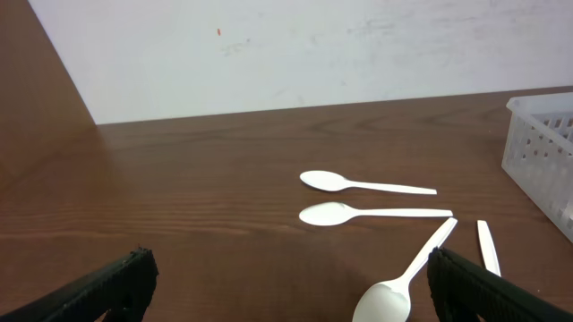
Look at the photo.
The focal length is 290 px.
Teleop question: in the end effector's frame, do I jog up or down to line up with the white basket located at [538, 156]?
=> down
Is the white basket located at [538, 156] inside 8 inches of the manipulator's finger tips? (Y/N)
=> N
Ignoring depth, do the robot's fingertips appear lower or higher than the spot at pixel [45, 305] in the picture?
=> higher
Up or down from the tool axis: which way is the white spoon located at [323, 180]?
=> down
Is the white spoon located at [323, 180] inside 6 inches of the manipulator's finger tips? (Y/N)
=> N
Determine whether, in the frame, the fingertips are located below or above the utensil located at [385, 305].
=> above
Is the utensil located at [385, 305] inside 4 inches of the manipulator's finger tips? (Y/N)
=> N
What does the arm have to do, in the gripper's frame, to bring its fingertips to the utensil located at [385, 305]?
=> right: 3.2 inches / down: 5.6 inches / forward: 3.7 inches
